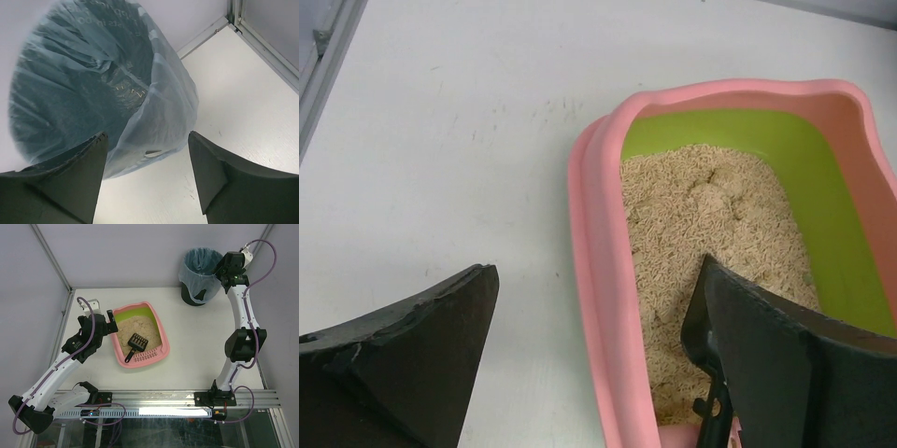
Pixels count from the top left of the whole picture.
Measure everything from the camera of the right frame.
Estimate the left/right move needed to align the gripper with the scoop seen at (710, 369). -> 8.9 cm to the right
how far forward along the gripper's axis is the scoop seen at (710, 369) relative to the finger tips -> 1.8 cm
